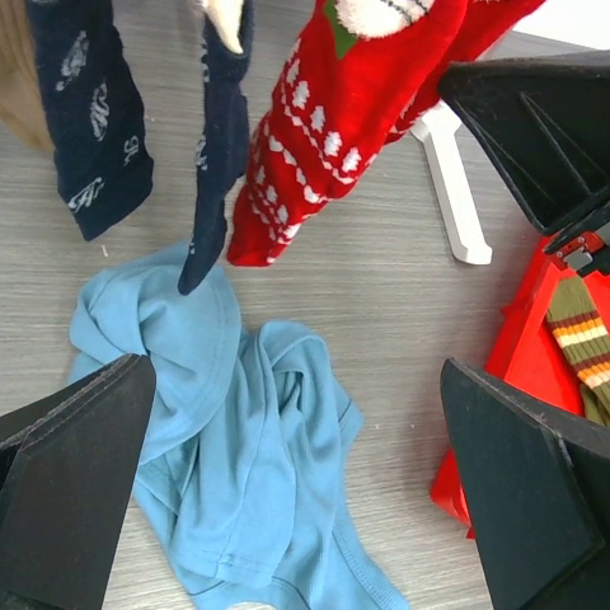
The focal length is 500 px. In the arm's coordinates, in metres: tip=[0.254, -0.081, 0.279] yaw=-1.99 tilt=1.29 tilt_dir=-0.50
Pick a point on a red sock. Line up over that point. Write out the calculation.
Red sock: at (328, 121)
Going straight down, the gripper lands at: (211, 452)
Offset right in the image ≈ 0.016 m
Offset up in the image ≈ 0.111 m
Image right, in the arm's axes = (cos(yaw), sin(yaw)) = (cos(-1.99), sin(-1.99)) = (-0.407, -0.913)
Image up, in the arm's axes = (-sin(yaw), cos(yaw)) = (0.913, -0.407)
Move = offset right * image right + offset up * image up = 0.016 * (-0.407, -0.913) + 0.111 * (0.913, -0.407) = (0.095, -0.060) m
Target = tip + move = (0.254, -0.081) + (0.095, -0.060) = (0.349, -0.141) m
Distance to move = sqrt(0.095^2 + (-0.060)^2) = 0.112 m
Already lined up (within 0.02 m)? 0.112 >= 0.02, so no
